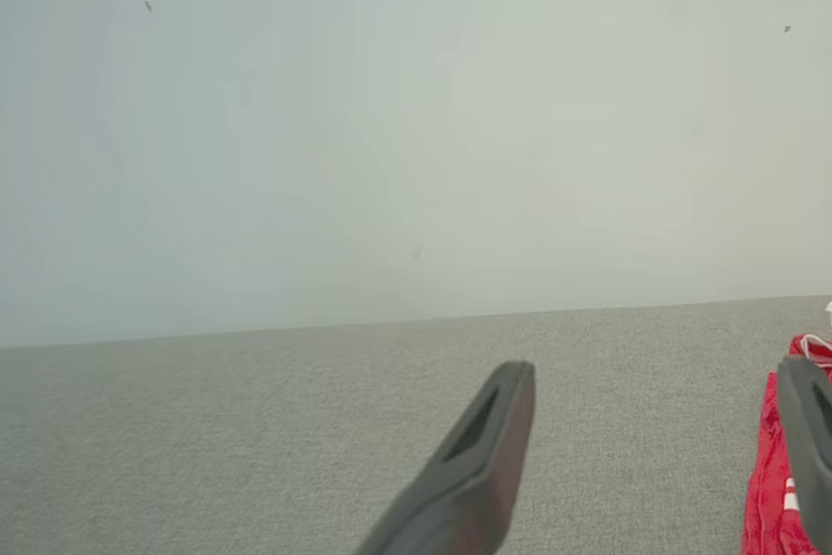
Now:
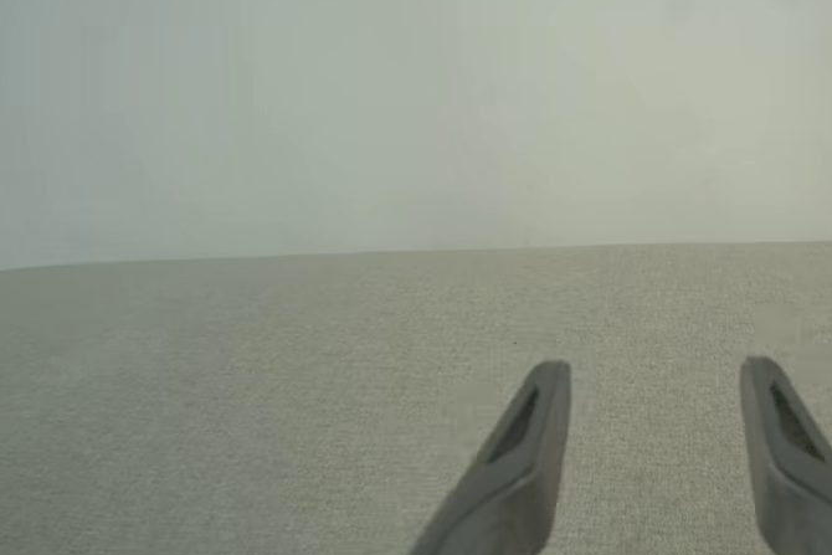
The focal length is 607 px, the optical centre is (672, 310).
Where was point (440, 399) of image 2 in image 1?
[285, 486]
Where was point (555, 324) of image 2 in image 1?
[416, 401]
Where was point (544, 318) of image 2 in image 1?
[405, 396]
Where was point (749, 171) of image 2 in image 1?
[632, 237]
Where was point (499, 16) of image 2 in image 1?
[377, 95]
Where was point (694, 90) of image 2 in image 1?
[574, 162]
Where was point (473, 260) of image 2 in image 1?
[343, 337]
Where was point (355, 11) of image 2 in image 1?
[229, 90]
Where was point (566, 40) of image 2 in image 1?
[446, 117]
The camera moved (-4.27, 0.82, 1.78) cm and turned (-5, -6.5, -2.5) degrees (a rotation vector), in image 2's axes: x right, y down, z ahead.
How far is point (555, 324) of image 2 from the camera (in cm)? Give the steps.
Same point in image 1: (416, 401)
Lens distortion: small
Without the rotation = (416, 401) rotated by (5, 6.5, 2.5) degrees = (493, 336)
Shift in x = 493 - 555 = -62 px
Pixels from centre = 493 - 672 = -179 px
Depth = (focal length × move right - pixels from centre × move ahead) / shift = (607 × (-4.27) - (-179) × 1.78) / (-62) = (-2591.89 - (-318.62)) / (-62) = -2273.27 / (-62) = 36.7 cm
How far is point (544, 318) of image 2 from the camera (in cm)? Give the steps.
Same point in image 1: (405, 396)
Lens distortion: small
Without the rotation = (405, 396) rotated by (5, 6.5, 2.5) degrees = (483, 330)
Shift in x = 483 - 544 = -61 px
Pixels from centre = 483 - 672 = -189 px
Depth = (focal length × move right - pixels from centre × move ahead) / shift = (607 × (-4.27) - (-189) × 1.78) / (-61) = (-2591.89 - (-336.42)) / (-61) = -2255.47 / (-61) = 37.0 cm
